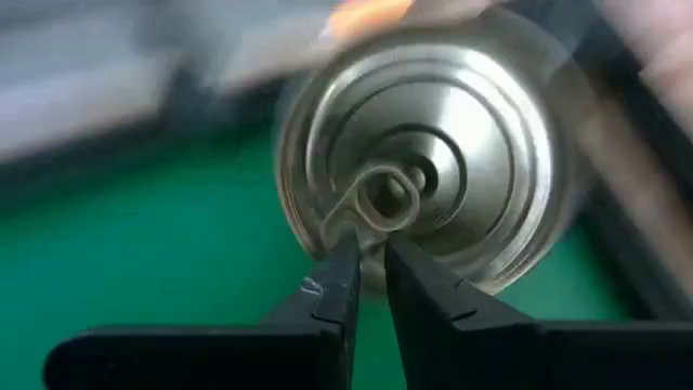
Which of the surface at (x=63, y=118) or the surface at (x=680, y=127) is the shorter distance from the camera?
surface at (x=63, y=118)
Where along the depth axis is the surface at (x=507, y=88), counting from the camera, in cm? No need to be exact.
12
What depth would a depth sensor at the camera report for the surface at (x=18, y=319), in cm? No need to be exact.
13
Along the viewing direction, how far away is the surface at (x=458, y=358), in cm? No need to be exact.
6
